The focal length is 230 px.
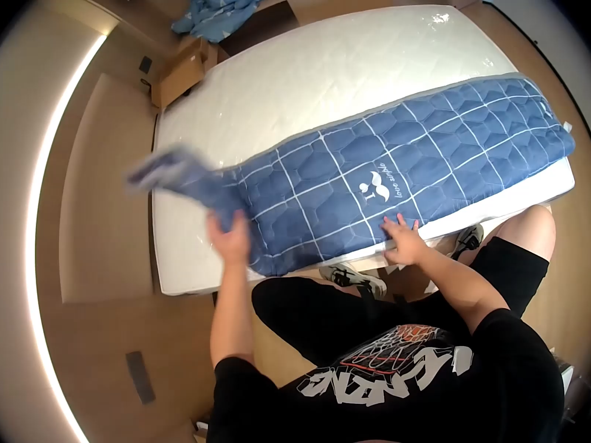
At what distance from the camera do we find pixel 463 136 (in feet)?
1.725

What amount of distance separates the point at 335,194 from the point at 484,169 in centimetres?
48.5

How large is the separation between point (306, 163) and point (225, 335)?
527 millimetres

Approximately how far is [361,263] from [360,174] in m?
0.385

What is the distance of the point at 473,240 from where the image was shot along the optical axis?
646 millimetres

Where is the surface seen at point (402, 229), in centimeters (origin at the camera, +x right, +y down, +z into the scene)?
(27.0, 1.8, 53.3)

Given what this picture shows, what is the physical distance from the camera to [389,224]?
0.550m

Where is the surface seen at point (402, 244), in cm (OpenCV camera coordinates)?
(25.5, 5.1, 49.8)

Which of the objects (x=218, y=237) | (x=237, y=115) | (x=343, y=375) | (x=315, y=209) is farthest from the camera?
(x=237, y=115)

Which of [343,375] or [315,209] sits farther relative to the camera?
[315,209]

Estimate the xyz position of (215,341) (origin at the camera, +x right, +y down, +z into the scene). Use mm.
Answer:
(-153, 227, 370)

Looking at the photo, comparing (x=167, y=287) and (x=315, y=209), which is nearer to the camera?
(x=315, y=209)

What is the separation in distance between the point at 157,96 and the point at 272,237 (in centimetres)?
107.6

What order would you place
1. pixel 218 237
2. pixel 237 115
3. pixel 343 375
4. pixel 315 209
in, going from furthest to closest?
pixel 237 115, pixel 315 209, pixel 218 237, pixel 343 375

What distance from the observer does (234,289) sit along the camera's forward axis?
16.24 inches

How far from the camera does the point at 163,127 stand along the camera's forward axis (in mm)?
1029

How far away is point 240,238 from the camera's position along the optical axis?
0.421 m

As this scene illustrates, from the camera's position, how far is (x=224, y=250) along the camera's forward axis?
41.7cm

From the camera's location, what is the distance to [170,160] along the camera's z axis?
340 millimetres

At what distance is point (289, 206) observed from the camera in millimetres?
693

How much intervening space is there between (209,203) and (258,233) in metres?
0.340

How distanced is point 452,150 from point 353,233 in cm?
40.3

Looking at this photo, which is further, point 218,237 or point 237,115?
point 237,115
